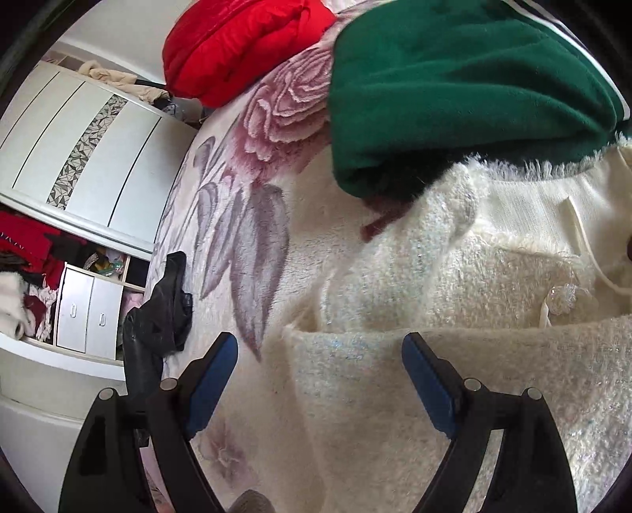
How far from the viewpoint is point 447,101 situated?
5.00 inches

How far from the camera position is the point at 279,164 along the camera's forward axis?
360mm

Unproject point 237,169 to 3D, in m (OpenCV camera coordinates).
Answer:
(-0.165, -0.208, 0.454)

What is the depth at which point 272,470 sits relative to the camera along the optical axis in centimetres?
19.7

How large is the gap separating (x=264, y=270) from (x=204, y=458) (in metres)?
0.334

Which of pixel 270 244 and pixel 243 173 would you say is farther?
pixel 243 173

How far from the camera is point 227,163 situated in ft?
1.637

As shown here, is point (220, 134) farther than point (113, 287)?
No

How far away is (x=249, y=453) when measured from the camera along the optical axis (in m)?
0.223

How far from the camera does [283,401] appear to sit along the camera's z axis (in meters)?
0.217

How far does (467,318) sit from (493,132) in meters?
0.144

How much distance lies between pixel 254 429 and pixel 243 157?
486mm

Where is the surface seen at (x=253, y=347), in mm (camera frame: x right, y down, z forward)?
(-74, 92, 269)

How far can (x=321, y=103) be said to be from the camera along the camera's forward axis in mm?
349

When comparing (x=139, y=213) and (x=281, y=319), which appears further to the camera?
(x=139, y=213)

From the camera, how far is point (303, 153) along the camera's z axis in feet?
1.084

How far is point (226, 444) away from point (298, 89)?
2.191ft
